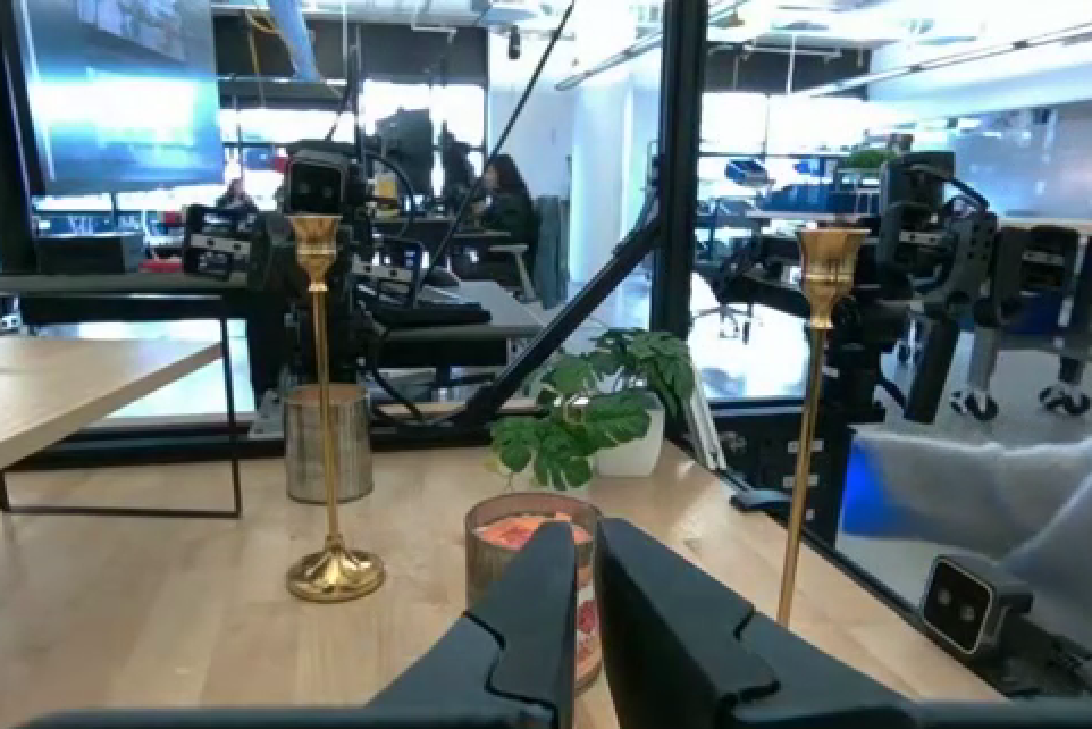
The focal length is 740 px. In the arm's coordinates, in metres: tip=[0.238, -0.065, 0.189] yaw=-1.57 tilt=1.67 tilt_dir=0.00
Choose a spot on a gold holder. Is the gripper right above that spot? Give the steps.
Gold holder: at (337, 575)
Going straight down, the gripper lands: below the picture
Gap right in the picture ≈ -0.124 m
Gap up in the picture ≈ 0.353 m
Picture right, in the arm's axes = (cos(yaw), sin(yaw)) = (cos(-1.57), sin(-1.57)) = (0.001, -1.000)
Picture up, in the arm's axes = (-sin(yaw), cos(yaw)) = (1.000, 0.001)
Move = gap right * picture right + gap up * picture up = -0.124 * (0.001, -1.000) + 0.353 * (1.000, 0.001) = (0.353, 0.124) m
Goal = tip + move = (0.238, -0.065) + (0.353, 0.124) = (0.591, 0.059) m
Length of the move = sqrt(0.353^2 + 0.124^2) = 0.374 m
Lined up (within 0.02 m)? 0.374 >= 0.02, so no
